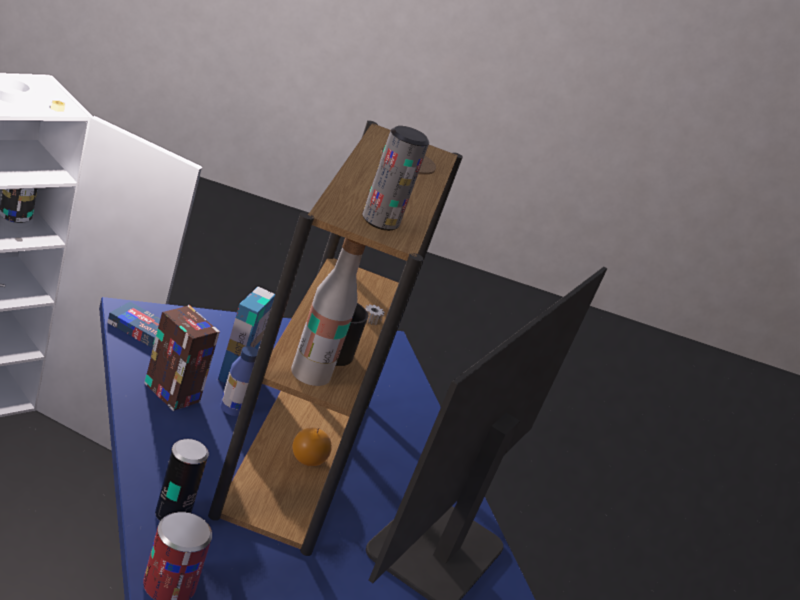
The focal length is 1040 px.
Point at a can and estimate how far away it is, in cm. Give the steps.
Position in the image: (177, 557)
Edges: (151, 550), (202, 565)
Span in pixels = √((202 − 151)² + (565 − 550)²) = 53 px
Physical span ≈ 7.1 cm
Distance from the camera = focal length × physical span ÷ span in pixels = 1040 × 7.1 ÷ 53 = 139.3 cm
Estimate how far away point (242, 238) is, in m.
4.270
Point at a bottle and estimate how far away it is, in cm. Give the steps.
Position in the image: (329, 319)
Edges: (312, 306), (351, 319)
Span in pixels = √((351 − 312)² + (319 − 306)²) = 41 px
Physical span ≈ 5.7 cm
Distance from the camera = focal length × physical span ÷ span in pixels = 1040 × 5.7 ÷ 41 = 144.6 cm
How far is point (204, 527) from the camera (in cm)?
143.0
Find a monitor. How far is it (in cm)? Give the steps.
Position in the image: (474, 455)
Edges: (413, 589), (566, 294)
Span in pixels = √((566 − 413)² + (589 − 294)²) = 332 px
Physical span ≈ 51.2 cm
Distance from the camera = focal length × physical span ÷ span in pixels = 1040 × 51.2 ÷ 332 = 160.4 cm
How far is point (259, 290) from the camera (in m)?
1.899
